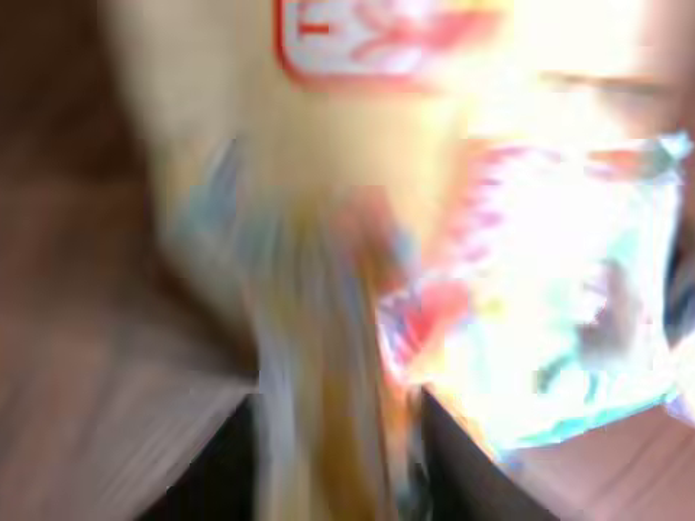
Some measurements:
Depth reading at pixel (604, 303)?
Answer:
approx. 21.8 centimeters
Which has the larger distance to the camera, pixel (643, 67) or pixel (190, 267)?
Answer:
pixel (643, 67)
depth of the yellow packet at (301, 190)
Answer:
approx. 17.3 centimeters
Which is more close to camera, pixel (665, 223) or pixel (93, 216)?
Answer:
pixel (93, 216)
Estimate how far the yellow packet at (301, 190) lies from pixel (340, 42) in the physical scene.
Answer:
approx. 5.4 centimeters
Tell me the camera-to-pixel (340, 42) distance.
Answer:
approx. 16.8 centimeters
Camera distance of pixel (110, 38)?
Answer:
approx. 12.9 centimeters
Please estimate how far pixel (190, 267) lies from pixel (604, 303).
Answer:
approx. 18.1 centimeters
